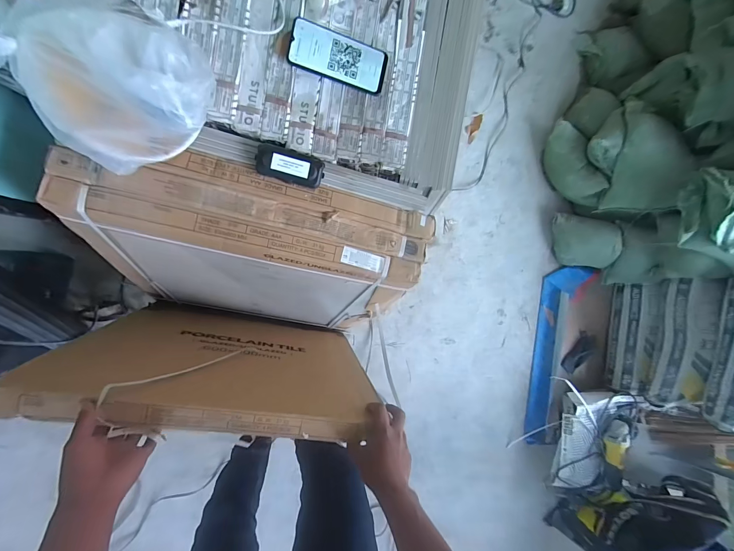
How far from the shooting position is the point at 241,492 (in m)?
0.720

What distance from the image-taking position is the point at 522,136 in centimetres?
128.9

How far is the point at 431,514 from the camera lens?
125.1 cm

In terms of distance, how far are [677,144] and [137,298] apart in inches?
71.31

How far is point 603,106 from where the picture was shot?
125.1 centimetres

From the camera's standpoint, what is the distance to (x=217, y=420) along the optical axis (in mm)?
501

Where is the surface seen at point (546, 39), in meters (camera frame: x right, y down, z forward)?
(0.718, -0.941, 1.279)

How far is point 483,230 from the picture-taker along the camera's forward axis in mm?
1280

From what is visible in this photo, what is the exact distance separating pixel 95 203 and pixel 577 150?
1490 mm

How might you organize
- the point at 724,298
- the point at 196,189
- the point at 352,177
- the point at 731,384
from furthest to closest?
the point at 724,298 → the point at 731,384 → the point at 352,177 → the point at 196,189

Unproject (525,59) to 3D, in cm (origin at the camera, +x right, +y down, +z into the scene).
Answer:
(62.4, -84.8, 126.1)

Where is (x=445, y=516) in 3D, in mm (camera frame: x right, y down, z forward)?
(312, 950, 1268)

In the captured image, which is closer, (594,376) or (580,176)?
(580,176)

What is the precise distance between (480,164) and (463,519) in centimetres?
141.5

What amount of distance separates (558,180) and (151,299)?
1.535 metres

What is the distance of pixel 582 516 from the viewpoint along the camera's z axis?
1.254 metres

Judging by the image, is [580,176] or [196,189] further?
[580,176]

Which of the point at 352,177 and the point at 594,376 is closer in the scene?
the point at 352,177

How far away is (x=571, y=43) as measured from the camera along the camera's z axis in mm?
1317

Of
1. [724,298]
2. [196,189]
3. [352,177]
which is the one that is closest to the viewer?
[196,189]

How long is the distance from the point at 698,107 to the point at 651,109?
19.3 centimetres

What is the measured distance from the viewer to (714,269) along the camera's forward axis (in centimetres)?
113.0

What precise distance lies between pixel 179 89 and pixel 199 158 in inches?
4.79
